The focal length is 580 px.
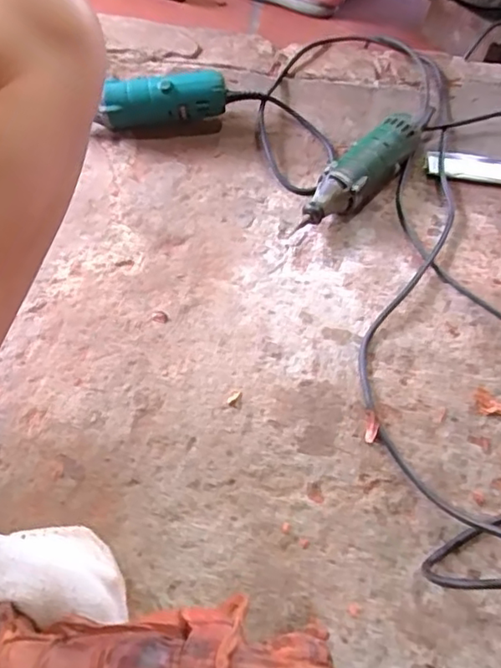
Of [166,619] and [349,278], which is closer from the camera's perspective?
[166,619]

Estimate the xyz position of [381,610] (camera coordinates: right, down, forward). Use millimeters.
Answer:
(96, 201, 439)

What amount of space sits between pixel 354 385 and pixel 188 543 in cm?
19.8

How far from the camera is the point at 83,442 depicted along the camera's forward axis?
20.01 inches

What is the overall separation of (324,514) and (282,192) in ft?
1.212

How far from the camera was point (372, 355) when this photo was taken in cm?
55.8

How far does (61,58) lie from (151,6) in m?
0.813

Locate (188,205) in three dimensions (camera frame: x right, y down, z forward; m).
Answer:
(-0.070, -0.147, 0.657)

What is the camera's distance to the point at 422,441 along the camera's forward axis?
51.3cm

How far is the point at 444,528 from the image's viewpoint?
471 millimetres

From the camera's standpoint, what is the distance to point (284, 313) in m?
0.586

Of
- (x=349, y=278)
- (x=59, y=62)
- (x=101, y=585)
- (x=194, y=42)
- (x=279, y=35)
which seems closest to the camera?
(x=59, y=62)

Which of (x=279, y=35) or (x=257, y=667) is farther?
(x=279, y=35)

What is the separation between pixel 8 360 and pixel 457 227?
0.490 m

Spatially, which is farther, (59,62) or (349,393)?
(349,393)

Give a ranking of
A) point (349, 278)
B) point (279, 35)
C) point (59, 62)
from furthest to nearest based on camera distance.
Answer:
point (279, 35), point (349, 278), point (59, 62)

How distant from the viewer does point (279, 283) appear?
608mm

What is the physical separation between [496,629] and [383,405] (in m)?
0.186

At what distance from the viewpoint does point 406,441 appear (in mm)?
512

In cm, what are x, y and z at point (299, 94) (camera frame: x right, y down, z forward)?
(6.5, -31.5, 74.7)

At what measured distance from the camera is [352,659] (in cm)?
42.1

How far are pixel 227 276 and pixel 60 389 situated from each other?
19.9 centimetres

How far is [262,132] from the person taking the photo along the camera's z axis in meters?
0.723
